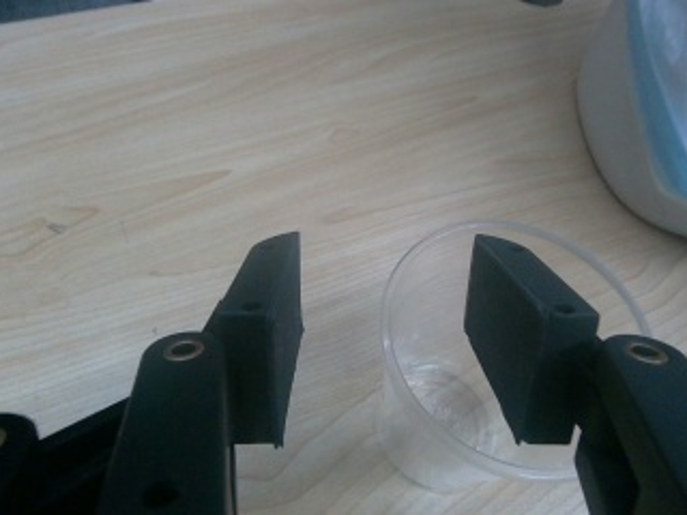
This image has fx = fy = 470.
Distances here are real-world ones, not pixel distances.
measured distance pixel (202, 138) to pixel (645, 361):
26 centimeters
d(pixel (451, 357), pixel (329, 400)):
6 centimeters
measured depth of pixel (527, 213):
26 centimeters
